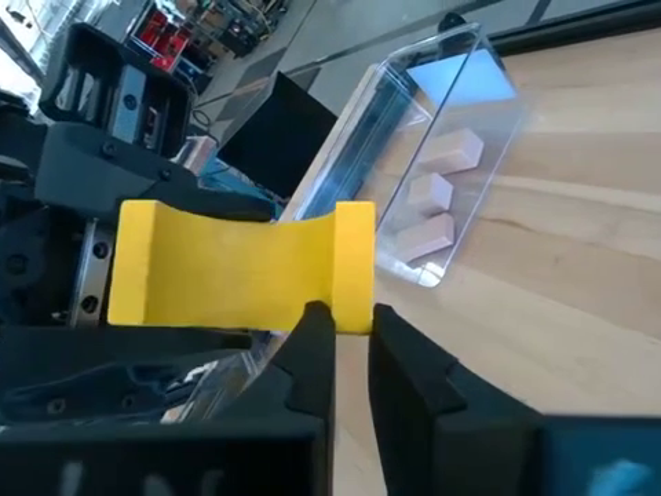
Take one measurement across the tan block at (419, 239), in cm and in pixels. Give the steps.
Actual size ≈ 5.7 cm
Edge pixels: (398, 248), (454, 226)
Apparent size = sqrt((454 - 398)^2 + (248 - 226)^2) = 60 px
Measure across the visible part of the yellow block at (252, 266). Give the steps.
Actual size ≈ 6.4 cm
Edge pixels: (114, 265), (374, 268)
Apparent size = sqrt((374 - 114)^2 + (268 - 265)^2) = 260 px
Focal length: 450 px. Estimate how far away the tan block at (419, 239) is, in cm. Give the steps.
Depth = focal length * actual size / apparent size = 450 * 5.7 / 60 = 42.8 cm
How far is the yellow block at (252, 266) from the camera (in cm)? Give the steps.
Depth = focal length * actual size / apparent size = 450 * 6.4 / 260 = 11.1 cm
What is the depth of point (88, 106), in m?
0.182
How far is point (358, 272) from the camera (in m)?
0.106
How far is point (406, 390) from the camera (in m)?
0.070
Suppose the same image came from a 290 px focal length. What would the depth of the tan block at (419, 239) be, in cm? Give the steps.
Depth = focal length * actual size / apparent size = 290 * 5.7 / 60 = 27.6 cm
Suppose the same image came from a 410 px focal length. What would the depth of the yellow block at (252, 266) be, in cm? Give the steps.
Depth = focal length * actual size / apparent size = 410 * 6.4 / 260 = 10.1 cm
